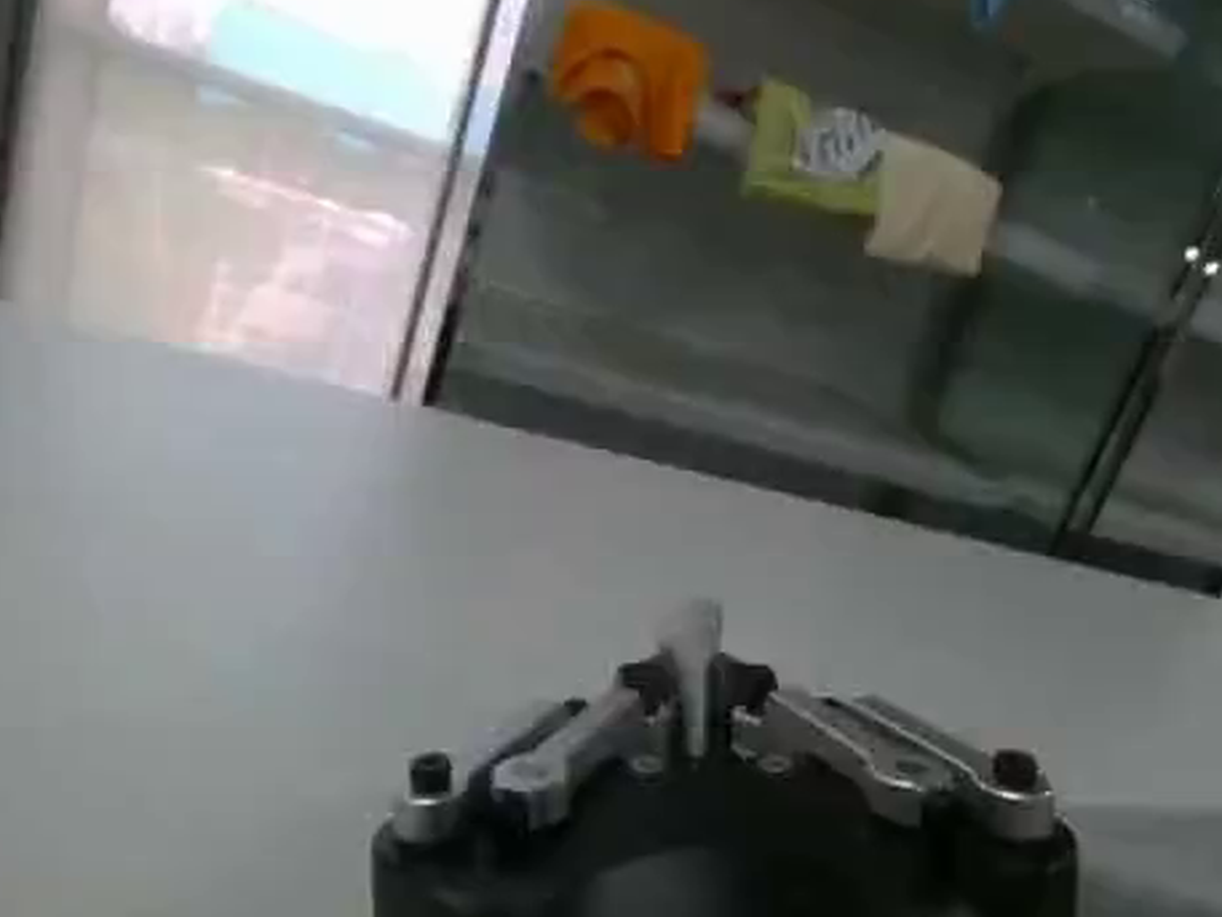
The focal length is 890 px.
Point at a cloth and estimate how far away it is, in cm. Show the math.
Location: (629, 68)
Edges: (554, 60), (696, 99)
Size in pixels = sqrt((696 - 554)**2 + (99 - 60)**2) = 147 px
Real size ~ 17.5 cm
Depth = focal length * real size / size in pixels = 890 * 17.5 / 147 = 106.0 cm
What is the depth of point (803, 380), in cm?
163.6
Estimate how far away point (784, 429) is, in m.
1.23
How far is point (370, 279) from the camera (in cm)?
158.0
